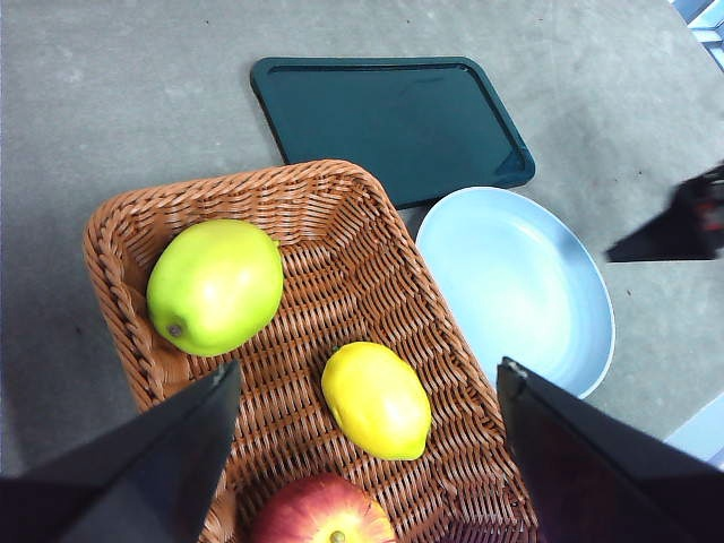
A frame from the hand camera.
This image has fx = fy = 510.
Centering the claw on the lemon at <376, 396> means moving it 0.2 centimetres to the right and 10.3 centimetres down.
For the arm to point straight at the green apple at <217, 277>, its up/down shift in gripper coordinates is 2.9 centimetres down.
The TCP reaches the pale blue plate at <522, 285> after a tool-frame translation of 13.8 centimetres to the right, 10.6 centimetres down and 33.4 centimetres forward.
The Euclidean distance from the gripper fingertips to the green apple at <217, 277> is 17.7 centimetres.
